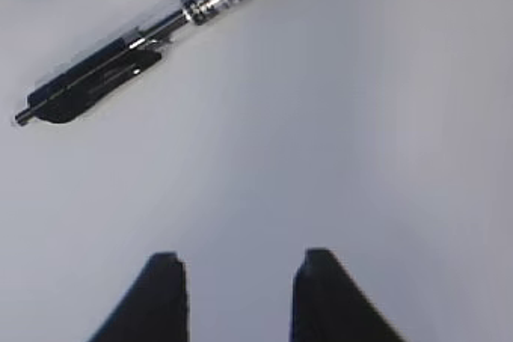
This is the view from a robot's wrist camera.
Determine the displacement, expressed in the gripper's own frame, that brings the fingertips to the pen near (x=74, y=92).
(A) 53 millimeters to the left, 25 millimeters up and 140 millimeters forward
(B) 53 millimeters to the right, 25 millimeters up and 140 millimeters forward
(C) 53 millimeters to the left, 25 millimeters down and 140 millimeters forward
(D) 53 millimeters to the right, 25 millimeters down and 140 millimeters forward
(C)
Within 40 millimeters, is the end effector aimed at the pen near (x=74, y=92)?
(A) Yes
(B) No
(B)
